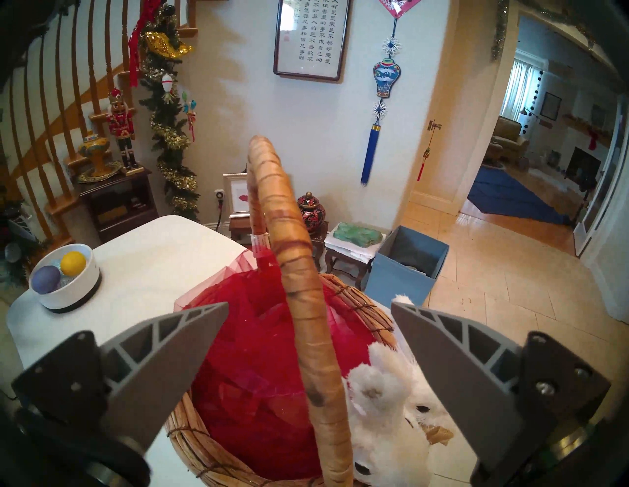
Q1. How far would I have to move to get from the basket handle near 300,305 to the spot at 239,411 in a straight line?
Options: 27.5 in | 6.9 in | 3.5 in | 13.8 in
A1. 6.9 in

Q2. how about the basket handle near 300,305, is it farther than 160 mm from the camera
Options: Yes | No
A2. No

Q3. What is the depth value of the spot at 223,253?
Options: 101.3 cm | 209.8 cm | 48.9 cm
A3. 48.9 cm

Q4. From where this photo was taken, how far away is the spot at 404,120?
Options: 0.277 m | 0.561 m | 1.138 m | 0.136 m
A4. 1.138 m

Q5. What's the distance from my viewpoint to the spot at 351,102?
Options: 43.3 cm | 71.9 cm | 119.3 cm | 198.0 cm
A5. 119.3 cm

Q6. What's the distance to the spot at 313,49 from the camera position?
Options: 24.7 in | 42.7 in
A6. 42.7 in

